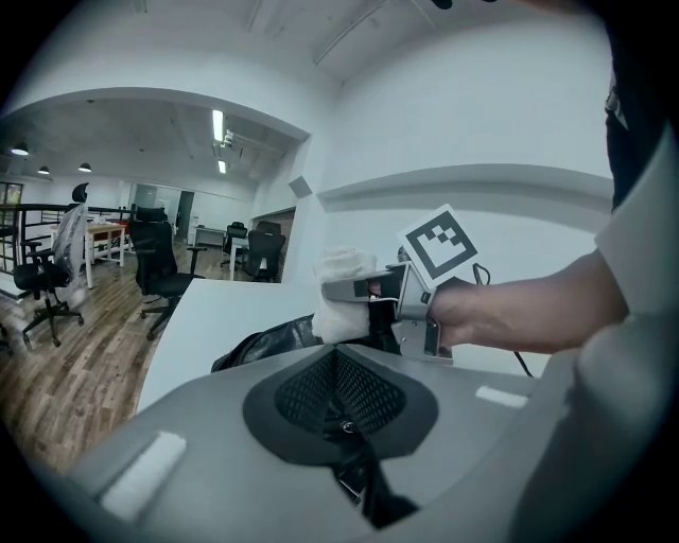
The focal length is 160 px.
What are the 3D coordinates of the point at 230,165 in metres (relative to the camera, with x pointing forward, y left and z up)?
(4.311, 3.560, 3.517)

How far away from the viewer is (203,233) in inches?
178.53

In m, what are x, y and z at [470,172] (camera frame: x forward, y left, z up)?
(0.533, -0.609, 0.441)

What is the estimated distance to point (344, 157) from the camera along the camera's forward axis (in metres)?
1.202

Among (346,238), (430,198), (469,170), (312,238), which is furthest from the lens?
(312,238)

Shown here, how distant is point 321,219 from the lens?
5.282 feet

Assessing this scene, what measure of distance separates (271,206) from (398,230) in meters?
3.099

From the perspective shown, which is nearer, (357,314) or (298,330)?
(357,314)

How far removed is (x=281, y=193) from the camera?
2.714 m

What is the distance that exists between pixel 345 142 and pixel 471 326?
1606 mm

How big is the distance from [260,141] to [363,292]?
393.1cm

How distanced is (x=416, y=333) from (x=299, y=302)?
1.835 feet

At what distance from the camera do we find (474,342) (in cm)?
13.1

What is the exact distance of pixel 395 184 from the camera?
3.021ft

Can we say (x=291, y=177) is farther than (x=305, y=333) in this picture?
Yes

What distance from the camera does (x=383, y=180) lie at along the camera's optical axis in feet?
3.013

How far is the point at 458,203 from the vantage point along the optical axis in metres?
0.665

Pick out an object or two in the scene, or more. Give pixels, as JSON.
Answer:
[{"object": "strap", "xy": [360, 480]}]
